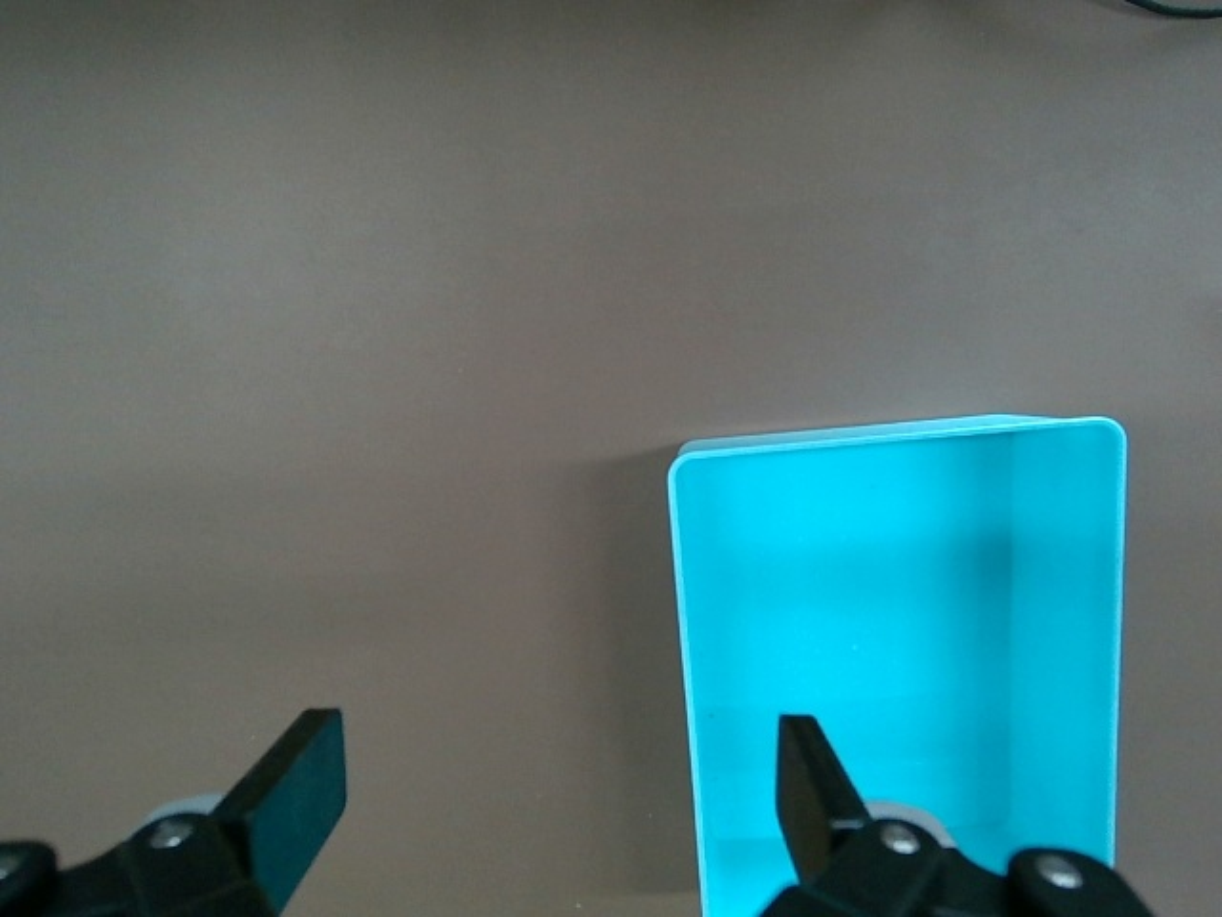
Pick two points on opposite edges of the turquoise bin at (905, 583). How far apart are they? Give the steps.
Actual size ≈ 26.1 cm
Edge pixels: (686, 680), (1120, 645)
Size in the image = √((1120 − 686)² + (680 − 645)²) = 435 px
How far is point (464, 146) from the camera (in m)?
0.461
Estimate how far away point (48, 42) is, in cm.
45.9
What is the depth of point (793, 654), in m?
0.512
